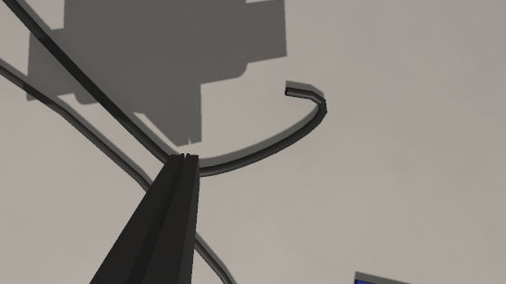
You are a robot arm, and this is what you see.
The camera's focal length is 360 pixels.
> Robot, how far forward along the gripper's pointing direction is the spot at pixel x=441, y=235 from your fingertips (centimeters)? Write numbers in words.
Two centimetres.
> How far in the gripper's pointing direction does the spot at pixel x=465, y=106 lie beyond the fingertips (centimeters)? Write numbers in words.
Seven centimetres.
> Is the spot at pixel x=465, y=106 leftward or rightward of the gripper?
Right.
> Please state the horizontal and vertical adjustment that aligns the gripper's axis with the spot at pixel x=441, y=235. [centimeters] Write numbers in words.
Right by fourteen centimetres, down by six centimetres.
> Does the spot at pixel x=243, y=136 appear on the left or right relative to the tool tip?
Right.
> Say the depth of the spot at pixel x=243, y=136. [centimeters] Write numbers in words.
Twenty centimetres.
